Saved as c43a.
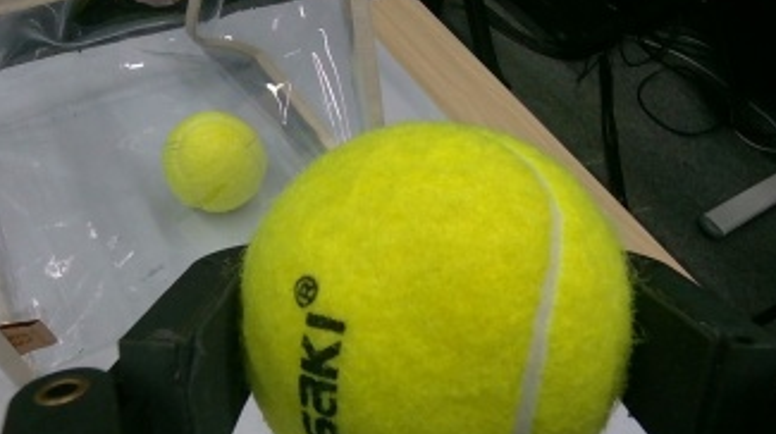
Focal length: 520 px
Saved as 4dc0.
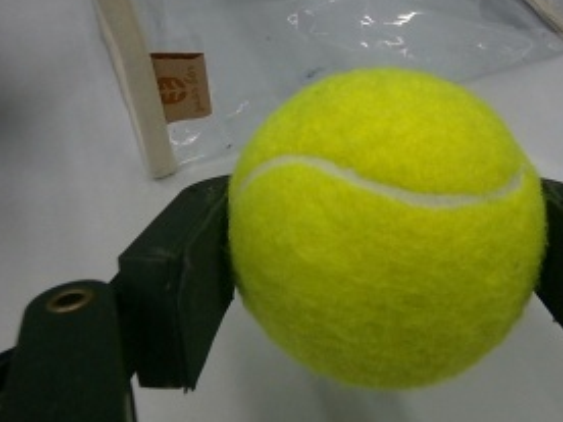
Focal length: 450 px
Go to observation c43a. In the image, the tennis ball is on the left.
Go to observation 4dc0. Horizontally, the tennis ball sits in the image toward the right.
